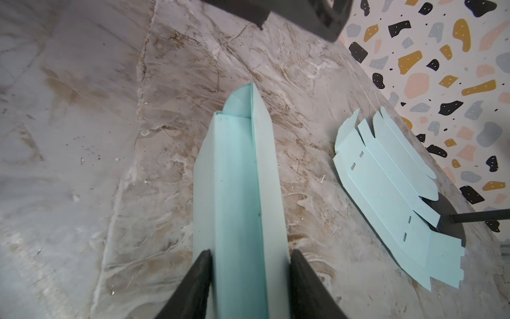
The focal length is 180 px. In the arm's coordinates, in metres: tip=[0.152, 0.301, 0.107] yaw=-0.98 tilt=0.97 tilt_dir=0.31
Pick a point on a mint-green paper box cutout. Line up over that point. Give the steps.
Mint-green paper box cutout: at (245, 291)
Where the gripper would land: (248, 259)
Offset right in the picture ≈ -0.007 m
Offset up in the picture ≈ -0.010 m
Picture right, in the arm's axes = (cos(yaw), sin(yaw)) = (cos(-0.98), sin(-0.98)) = (0.557, -0.830)
Picture up, in the arm's axes = (-sin(yaw), cos(yaw)) = (0.830, 0.557)
Move = offset right * picture right + offset up * picture up = -0.007 * (0.557, -0.830) + (-0.010) * (0.830, 0.557) = (-0.012, 0.000) m
Goal = tip + move = (0.152, 0.301) + (-0.012, 0.000) = (0.140, 0.301) m
Distance to move = sqrt((-0.012)^2 + 0.000^2) = 0.012 m
Lined up to begin with (within 0.02 m)? 0.012 < 0.02, so yes
